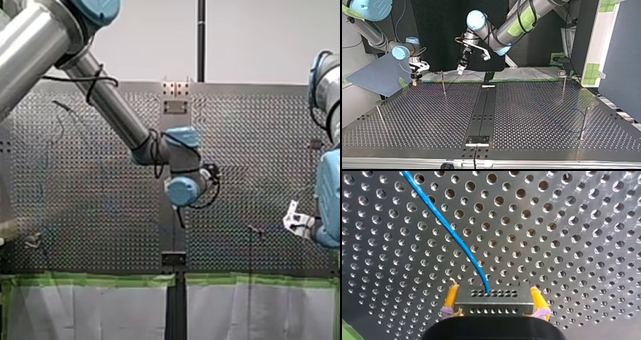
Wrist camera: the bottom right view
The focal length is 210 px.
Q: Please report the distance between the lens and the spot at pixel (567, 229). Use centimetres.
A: 20.6 cm
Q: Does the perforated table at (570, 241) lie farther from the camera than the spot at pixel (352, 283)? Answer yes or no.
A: no
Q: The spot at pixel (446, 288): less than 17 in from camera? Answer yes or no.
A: yes
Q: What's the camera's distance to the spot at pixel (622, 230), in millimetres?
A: 203 mm
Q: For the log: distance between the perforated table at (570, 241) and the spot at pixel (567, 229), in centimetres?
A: 1.5 cm
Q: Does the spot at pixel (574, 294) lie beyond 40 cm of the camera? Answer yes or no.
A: no
